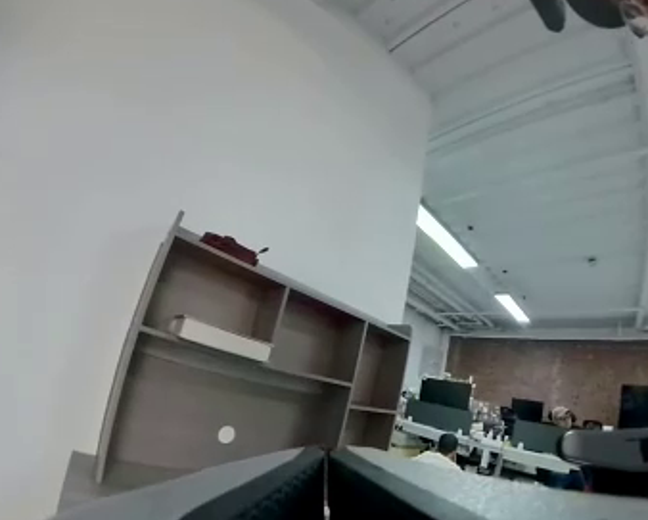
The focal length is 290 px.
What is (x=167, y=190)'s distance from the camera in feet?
2.383

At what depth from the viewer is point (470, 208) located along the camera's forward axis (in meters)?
2.821

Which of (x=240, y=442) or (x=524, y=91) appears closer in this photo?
(x=240, y=442)

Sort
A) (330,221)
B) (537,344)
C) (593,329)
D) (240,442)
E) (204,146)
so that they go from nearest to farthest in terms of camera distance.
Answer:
(240,442), (204,146), (330,221), (593,329), (537,344)

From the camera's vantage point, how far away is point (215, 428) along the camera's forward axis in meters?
0.666

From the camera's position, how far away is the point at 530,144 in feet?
6.351

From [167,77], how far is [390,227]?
40.16 inches

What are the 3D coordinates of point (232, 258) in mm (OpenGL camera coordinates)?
(-214, 8, -669)

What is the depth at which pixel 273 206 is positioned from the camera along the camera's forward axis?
36.61 inches

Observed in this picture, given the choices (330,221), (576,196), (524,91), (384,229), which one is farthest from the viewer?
(576,196)

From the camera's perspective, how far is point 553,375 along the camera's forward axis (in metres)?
4.170

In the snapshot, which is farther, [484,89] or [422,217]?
[422,217]

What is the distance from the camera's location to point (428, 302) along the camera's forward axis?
178.16 inches

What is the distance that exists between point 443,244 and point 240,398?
2.489 m

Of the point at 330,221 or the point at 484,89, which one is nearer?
the point at 330,221

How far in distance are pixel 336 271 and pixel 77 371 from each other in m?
0.838

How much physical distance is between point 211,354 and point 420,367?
4393 mm

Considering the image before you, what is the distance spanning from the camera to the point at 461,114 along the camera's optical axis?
1.949m

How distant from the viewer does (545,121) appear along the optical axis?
1.717 m

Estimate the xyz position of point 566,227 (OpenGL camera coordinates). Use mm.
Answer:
(2490, 423, -2511)

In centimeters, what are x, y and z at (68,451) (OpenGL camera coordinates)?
(-58.9, -40.8, -43.4)

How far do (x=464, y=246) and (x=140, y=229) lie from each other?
2748 millimetres

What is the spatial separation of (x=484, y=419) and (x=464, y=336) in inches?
106.36
